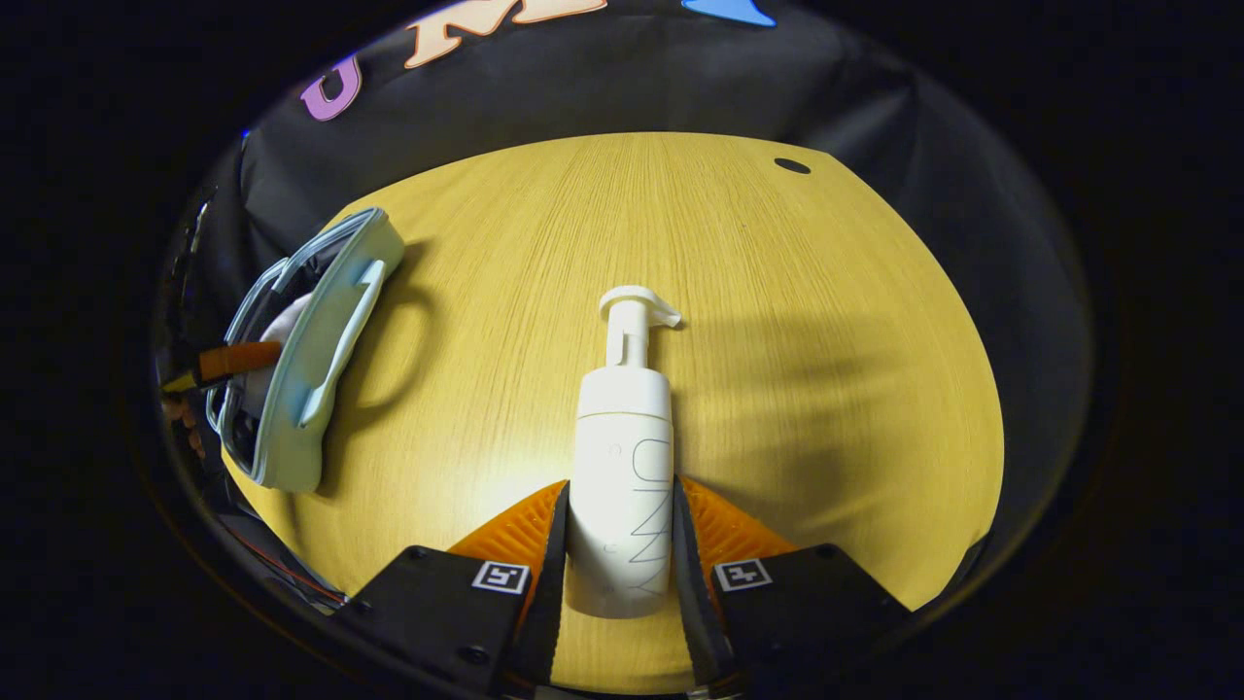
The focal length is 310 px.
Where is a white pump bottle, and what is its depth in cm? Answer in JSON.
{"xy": [623, 466], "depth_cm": 11.8}
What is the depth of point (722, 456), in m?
0.143
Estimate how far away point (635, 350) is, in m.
0.155
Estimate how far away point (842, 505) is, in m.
0.119
